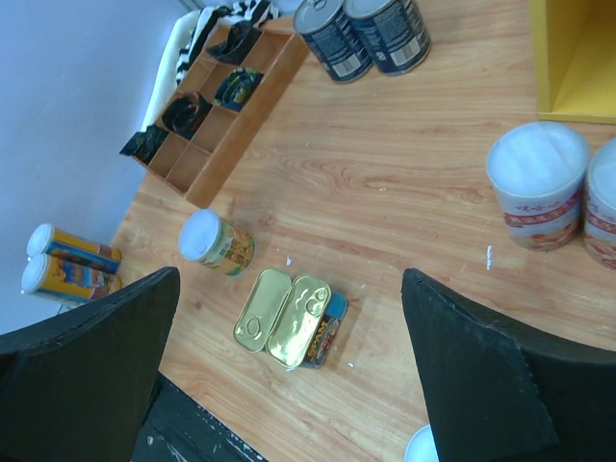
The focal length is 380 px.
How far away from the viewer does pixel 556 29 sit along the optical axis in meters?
0.326

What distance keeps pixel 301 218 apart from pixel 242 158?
0.657ft

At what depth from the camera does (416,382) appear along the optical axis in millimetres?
373

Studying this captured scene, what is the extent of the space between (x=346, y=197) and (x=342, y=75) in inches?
8.17

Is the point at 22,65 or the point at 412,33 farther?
the point at 22,65

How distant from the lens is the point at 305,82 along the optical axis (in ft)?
2.130

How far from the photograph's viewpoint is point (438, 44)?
0.522m

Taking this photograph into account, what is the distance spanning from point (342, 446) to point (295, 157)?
1.310 feet

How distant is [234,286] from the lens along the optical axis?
0.558 m

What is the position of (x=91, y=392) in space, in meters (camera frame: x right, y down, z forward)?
(-0.052, 0.040, 0.091)

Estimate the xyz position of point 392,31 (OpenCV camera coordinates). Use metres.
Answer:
(0.112, -0.253, 0.476)

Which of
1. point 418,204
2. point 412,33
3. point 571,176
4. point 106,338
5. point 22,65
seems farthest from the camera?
point 22,65

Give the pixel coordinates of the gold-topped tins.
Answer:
(290, 319)

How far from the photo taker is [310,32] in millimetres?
513

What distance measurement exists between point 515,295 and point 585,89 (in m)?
0.225

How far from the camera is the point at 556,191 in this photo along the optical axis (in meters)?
0.260

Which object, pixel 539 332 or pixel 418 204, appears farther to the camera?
pixel 418 204

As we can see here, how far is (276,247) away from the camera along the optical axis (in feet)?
1.775
